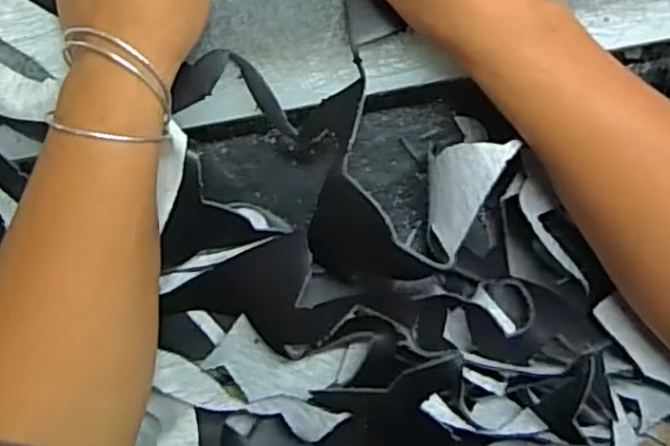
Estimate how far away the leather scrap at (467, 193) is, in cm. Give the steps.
Edges: (518, 140), (448, 260)
True span ≈ 7.6 cm
Span in pixels = sqrt((518 - 448)^2 + (260 - 140)^2) = 139 px
Focal length ≈ 680 px
Distance from the camera = focal length * true span / span in pixels = 680 * 7.6 / 139 = 37.2 cm
